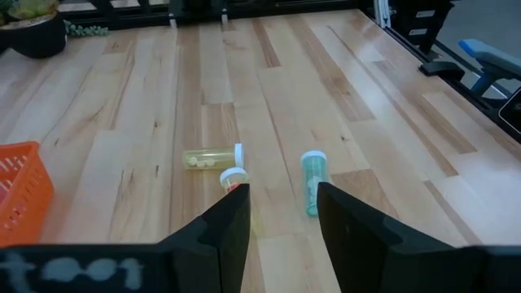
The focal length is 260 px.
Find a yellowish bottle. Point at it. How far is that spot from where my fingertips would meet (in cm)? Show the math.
Where the fingertips would meet: at (286, 195), depth: about 11.0 cm
Yellowish bottle: at (225, 158), depth: about 27.8 cm
Ahead = object depth - fingertip depth = 27.8 - 11.0 = 16.8 cm
Right of the fingertips: about -4.9 cm
Down from the fingertips: about -1.0 cm
Straight-line distance = sqrt(ahead^2 + right^2 + down^2) = sqrt(16.8^2 + (-4.9)^2 + (-1.0)^2) = 17.5 cm
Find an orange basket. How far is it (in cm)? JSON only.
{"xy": [26, 184], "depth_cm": 21.7}
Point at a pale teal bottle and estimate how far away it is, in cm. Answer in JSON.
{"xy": [313, 159], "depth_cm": 26.2}
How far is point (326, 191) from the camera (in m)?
0.10
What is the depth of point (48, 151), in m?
0.31
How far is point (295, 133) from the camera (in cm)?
32.1
